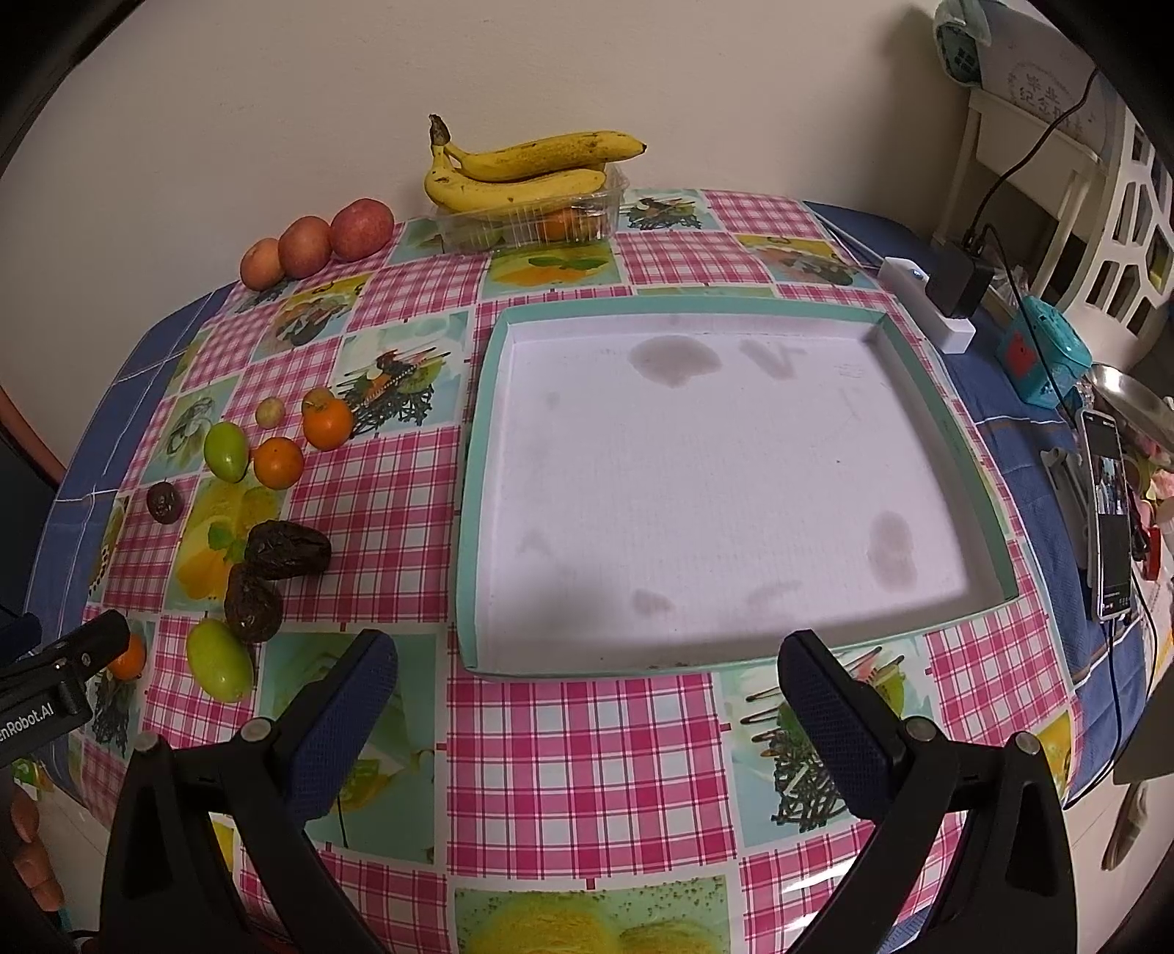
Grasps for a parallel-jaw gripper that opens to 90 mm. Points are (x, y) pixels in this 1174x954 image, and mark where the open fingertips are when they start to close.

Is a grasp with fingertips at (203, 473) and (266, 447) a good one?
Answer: Yes

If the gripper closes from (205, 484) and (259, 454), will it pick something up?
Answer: Yes

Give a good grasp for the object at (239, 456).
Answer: [[211, 489], [259, 428]]

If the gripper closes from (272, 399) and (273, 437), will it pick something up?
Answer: Yes

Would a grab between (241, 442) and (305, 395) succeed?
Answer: No

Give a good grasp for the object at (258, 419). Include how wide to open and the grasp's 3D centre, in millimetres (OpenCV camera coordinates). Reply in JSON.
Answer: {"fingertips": [[244, 425], [302, 410]], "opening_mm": 67, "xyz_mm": [-246, -67, 287]}

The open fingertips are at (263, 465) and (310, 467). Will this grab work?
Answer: Yes

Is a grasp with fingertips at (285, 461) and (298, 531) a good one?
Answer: No

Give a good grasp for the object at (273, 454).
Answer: [[282, 514], [288, 431]]

